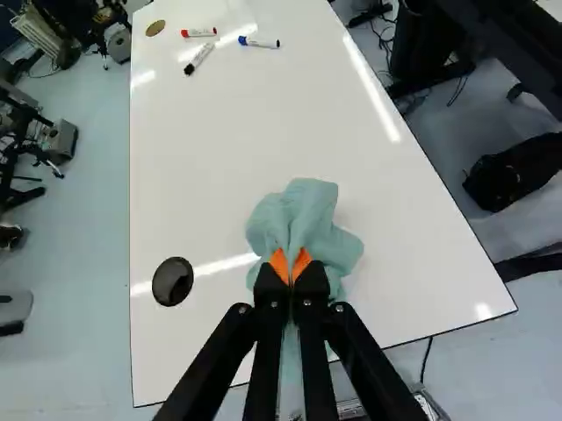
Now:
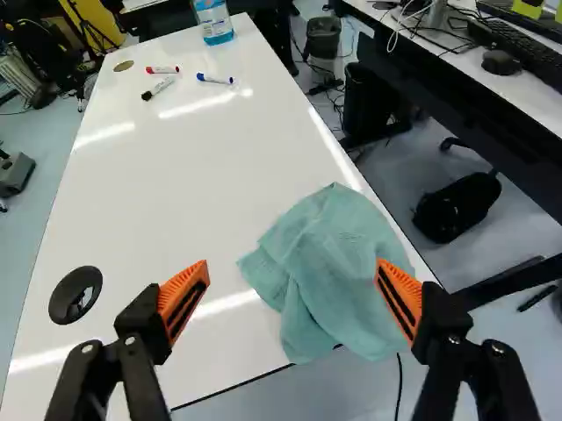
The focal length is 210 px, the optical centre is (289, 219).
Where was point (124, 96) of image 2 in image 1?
[163, 66]
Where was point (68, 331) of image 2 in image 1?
[174, 312]
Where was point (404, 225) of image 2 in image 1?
[452, 190]
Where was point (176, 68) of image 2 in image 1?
[214, 30]
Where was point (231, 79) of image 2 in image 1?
[278, 42]
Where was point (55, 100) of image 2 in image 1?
[80, 58]
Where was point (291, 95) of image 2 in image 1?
[348, 60]
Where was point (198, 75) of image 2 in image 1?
[240, 39]
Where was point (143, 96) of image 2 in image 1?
[185, 70]
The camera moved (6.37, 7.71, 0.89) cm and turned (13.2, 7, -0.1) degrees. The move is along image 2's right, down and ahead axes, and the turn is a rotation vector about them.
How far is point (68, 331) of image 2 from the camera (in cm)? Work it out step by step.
Same point in image 1: (174, 312)
Lens distortion: too large to triangulate
Estimated depth ≈ 26.4 cm
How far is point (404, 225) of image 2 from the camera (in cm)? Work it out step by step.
Same point in image 1: (452, 190)
Lens distortion: small
Corrected for the turn = (452, 190) rotated by (-13.2, -7, 0.1) degrees = (414, 239)
Parallax in y = 239 − 225 = 14 px
Pixels from centre = 239 − 219 = 20 px
Depth = (focal length × move down − pixels from centre × move ahead) ÷ parallax = (210 × 7.71 − 20 × 0.89) ÷ 14 = (1619.1 − 17.8) ÷ 14 = 1601.3 ÷ 14 = 114.4 cm
